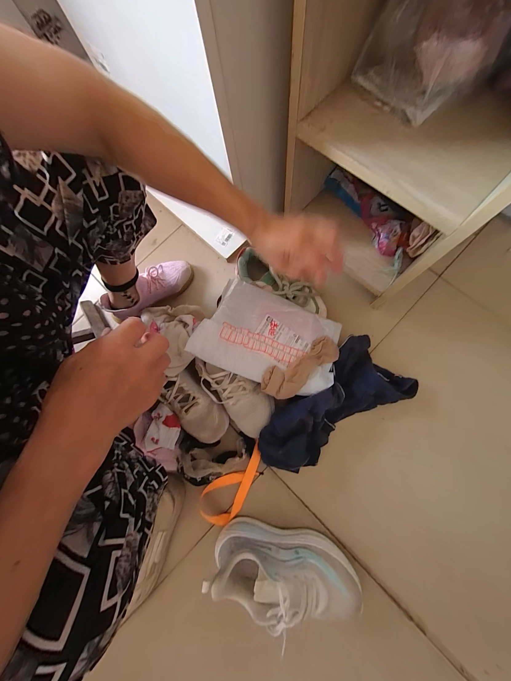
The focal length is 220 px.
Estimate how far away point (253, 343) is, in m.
0.43
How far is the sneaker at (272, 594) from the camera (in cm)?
40.1
